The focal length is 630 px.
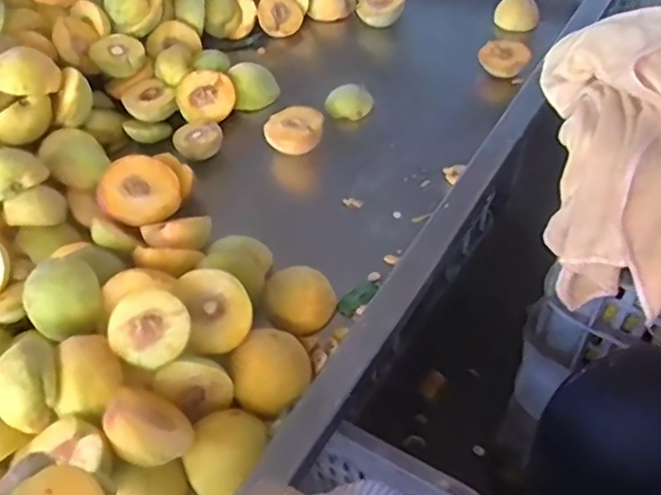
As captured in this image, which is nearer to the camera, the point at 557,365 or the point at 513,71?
the point at 557,365

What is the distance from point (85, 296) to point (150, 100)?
29.8 cm

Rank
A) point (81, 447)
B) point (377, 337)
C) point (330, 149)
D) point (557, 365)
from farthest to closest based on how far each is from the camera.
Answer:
point (330, 149) > point (557, 365) > point (377, 337) > point (81, 447)

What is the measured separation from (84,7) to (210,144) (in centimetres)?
23.9

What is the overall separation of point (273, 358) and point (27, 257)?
0.814ft

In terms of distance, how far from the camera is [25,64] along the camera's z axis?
24.54 inches

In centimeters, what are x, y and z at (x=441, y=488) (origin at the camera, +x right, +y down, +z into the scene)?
(9.7, 21.1, 54.8)

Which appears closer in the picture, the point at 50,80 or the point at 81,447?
the point at 81,447

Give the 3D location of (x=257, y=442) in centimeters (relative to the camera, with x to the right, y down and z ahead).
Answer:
(-5.1, 13.6, 43.7)

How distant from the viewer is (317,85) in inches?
35.97

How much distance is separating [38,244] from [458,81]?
1.594ft

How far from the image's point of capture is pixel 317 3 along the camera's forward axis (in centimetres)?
82.6

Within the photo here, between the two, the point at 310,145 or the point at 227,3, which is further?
the point at 227,3

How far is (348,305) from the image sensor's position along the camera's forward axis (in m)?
0.53

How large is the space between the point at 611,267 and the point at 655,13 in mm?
187

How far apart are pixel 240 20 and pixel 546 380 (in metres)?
0.57

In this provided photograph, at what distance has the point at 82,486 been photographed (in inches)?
12.05

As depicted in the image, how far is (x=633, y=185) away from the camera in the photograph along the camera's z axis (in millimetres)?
406

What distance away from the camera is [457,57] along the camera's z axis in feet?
2.45

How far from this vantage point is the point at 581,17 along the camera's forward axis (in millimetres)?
750

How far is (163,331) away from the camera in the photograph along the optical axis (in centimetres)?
44.9

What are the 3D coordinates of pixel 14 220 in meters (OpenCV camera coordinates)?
(-0.275, -0.024, 0.545)

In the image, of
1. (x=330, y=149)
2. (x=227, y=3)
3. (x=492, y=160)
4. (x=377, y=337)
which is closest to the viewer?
(x=377, y=337)
